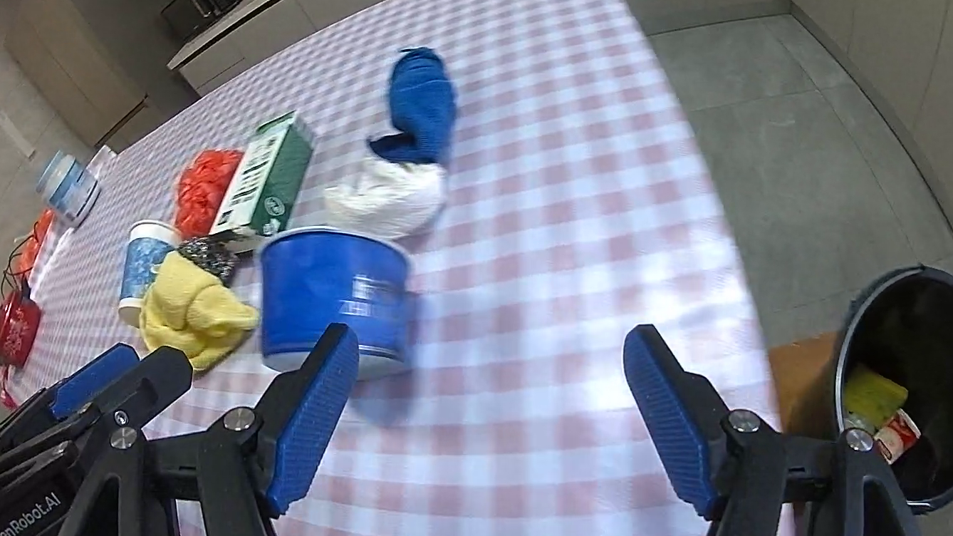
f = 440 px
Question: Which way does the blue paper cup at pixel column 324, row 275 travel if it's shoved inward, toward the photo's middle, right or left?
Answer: right

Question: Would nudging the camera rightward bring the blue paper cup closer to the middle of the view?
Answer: no

